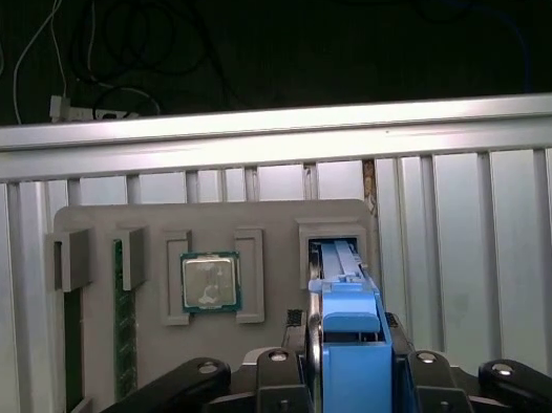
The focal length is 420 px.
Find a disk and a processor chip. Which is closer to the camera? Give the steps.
Disk: pixel (354, 324), depth: about 12.4 cm
Processor chip: pixel (211, 281), depth: about 25.9 cm
Depths: 12.4 < 25.9
Closer: disk
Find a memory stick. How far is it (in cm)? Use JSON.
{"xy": [124, 330], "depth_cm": 25.3}
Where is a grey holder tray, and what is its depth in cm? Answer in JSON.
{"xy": [263, 225], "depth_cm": 27.2}
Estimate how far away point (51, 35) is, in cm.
110.9
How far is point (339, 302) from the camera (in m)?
0.133
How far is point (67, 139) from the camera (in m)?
0.277
